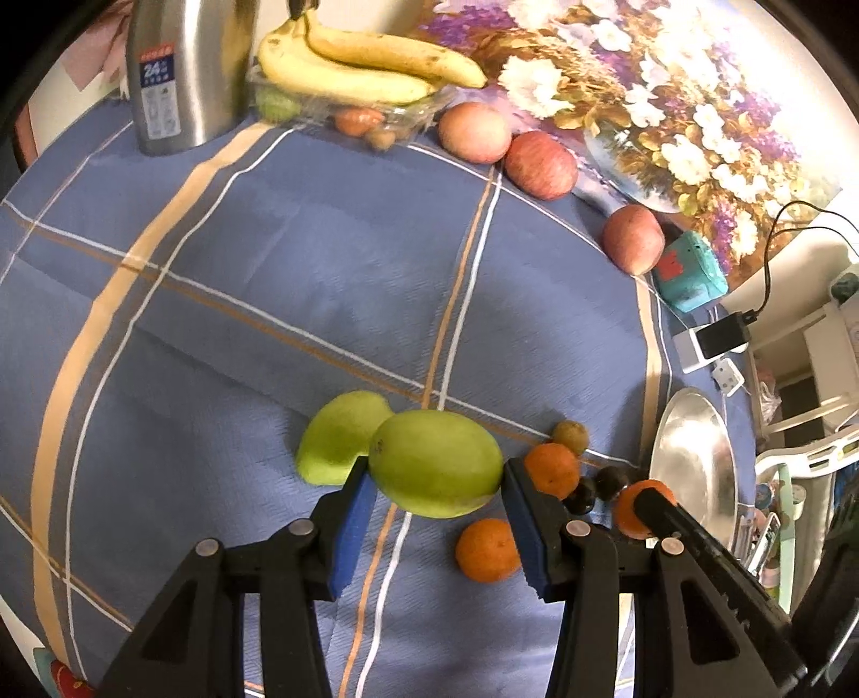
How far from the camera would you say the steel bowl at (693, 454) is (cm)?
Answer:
28.6
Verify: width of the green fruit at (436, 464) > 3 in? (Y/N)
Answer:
N
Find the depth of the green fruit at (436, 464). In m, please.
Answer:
0.100
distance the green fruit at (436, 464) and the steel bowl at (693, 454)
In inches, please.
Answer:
14.0
